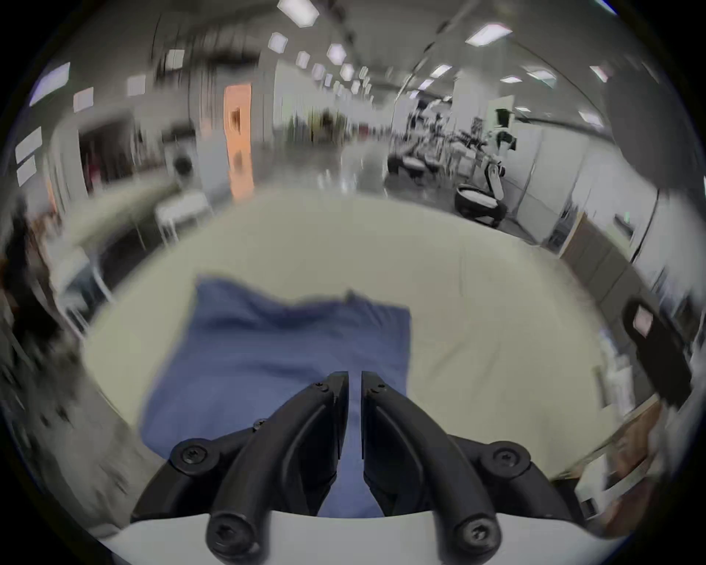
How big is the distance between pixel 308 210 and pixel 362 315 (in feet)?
1.913

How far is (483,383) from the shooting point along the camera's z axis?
0.324 metres

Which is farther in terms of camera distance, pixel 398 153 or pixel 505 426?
pixel 398 153

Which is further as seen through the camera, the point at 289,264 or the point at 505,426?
the point at 289,264

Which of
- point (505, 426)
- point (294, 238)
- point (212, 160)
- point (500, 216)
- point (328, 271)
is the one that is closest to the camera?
point (505, 426)

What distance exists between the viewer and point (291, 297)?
45.0 centimetres

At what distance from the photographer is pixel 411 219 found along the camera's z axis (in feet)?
2.736

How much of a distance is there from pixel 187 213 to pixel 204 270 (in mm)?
712

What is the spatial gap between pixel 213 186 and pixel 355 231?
227.5 cm

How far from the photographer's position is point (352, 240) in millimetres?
661

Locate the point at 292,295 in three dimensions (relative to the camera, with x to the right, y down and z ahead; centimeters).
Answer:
(-13.5, 2.8, 45.2)

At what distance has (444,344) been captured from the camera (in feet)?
1.280

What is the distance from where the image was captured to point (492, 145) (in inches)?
68.53

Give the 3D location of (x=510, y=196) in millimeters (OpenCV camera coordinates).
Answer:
(2896, -1615, 2930)

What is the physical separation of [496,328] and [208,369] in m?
0.627

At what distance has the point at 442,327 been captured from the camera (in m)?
0.422

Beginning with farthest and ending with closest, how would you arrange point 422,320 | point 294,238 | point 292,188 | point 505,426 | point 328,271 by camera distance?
point 292,188 > point 294,238 > point 328,271 > point 422,320 > point 505,426

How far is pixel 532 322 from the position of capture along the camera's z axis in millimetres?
455

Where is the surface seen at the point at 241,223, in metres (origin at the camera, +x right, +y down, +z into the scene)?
(-0.439, -0.235, 0.720)

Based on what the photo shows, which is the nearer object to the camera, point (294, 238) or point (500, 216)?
point (294, 238)

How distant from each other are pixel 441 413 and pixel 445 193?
348.5 centimetres

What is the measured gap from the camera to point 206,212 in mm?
897

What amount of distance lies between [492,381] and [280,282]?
0.518 meters
